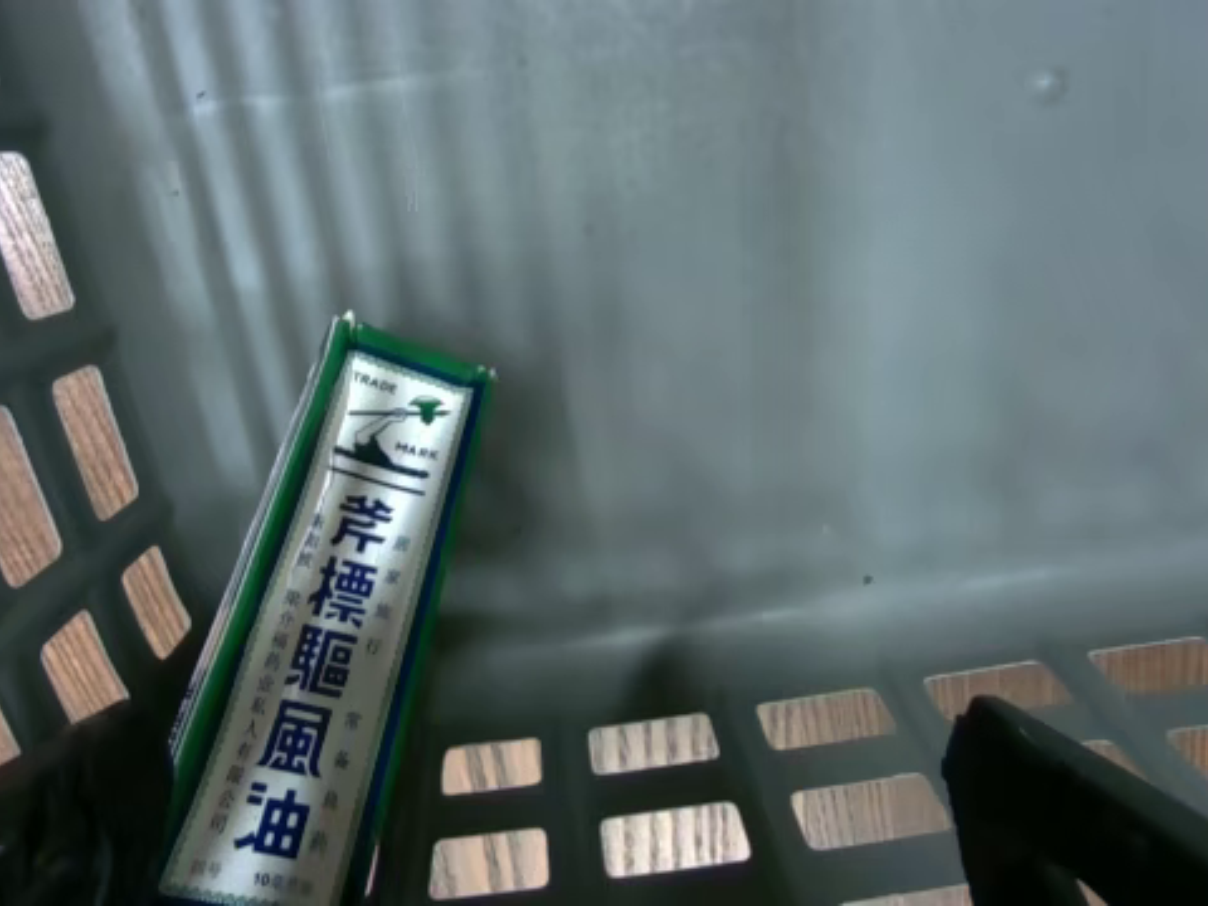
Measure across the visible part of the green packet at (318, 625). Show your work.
True span ≈ 3.2 cm
Edges: (224, 600), (426, 654)
Span in the image = √((426 − 224)² + (654 − 600)²) = 209 px
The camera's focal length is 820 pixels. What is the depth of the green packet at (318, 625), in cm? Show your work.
Depth = focal length × true span / span in the image = 820 × 3.2 / 209 = 12.6 cm
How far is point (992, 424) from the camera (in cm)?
17.2
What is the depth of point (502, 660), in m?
0.18
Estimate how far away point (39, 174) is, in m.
0.14
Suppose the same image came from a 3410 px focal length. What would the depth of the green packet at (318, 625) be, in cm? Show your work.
Depth = focal length × true span / span in the image = 3410 × 3.2 / 209 = 52.2 cm
